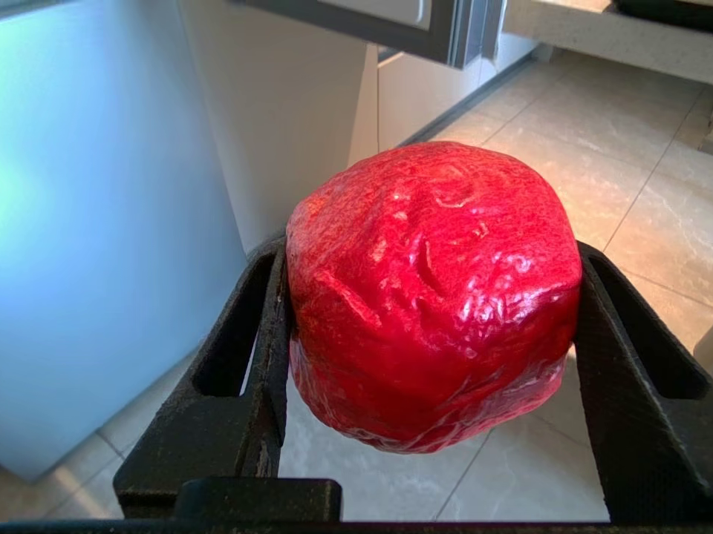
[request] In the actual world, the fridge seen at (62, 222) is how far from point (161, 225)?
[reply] It's about 18.3 centimetres.
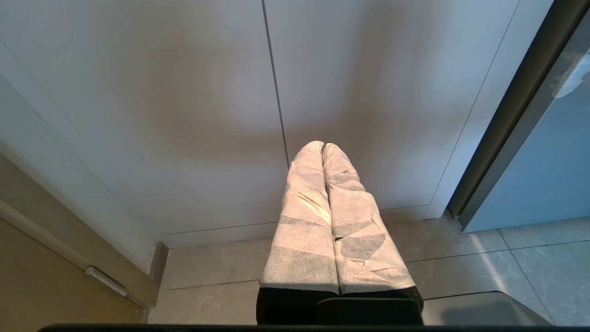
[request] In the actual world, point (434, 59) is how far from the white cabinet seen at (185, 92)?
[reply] It's about 51.2 centimetres.
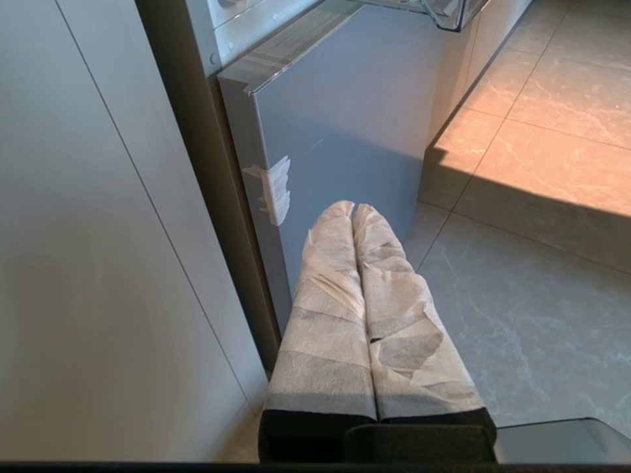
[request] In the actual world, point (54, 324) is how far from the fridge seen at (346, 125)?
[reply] It's about 44.8 centimetres.
